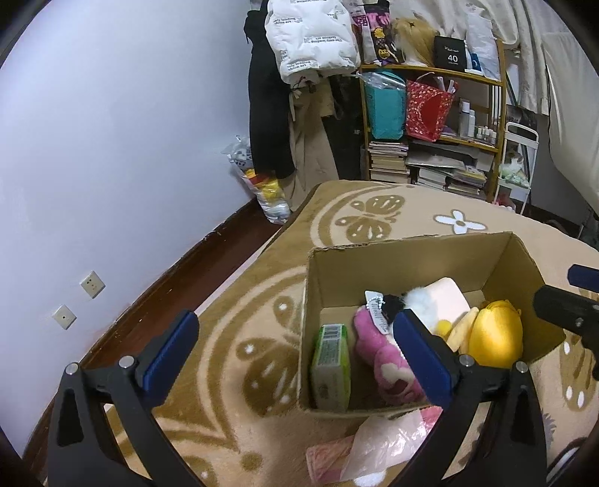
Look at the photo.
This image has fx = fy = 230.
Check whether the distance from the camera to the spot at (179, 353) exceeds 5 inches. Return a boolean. false
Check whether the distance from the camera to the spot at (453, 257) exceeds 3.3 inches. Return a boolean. true
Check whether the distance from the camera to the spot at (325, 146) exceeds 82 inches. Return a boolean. false
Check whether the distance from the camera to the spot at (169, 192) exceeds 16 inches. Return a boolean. true
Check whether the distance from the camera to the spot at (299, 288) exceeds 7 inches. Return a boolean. true
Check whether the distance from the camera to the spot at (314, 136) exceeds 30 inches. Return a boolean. true
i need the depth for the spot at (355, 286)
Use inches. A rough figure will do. around 10 inches
